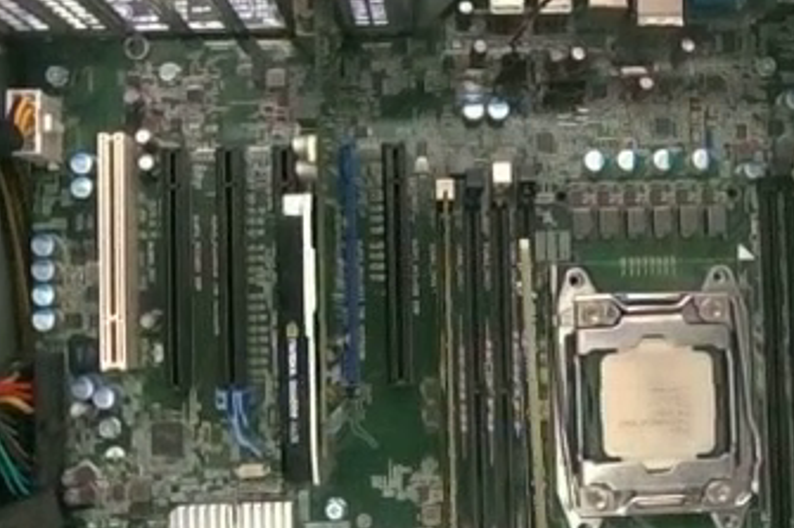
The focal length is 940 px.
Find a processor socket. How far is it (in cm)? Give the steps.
Position in the image: (652, 372)
Edge pixels: (655, 295), (659, 515)
Span in pixels = √((659 − 655)² + (515 − 295)²) = 220 px
Real span ≈ 8.3 cm
Depth = focal length × real span ÷ span in pixels = 940 × 8.3 ÷ 220 = 35.5 cm
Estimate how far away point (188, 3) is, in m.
0.321
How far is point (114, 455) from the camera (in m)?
0.346
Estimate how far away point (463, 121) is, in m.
0.361
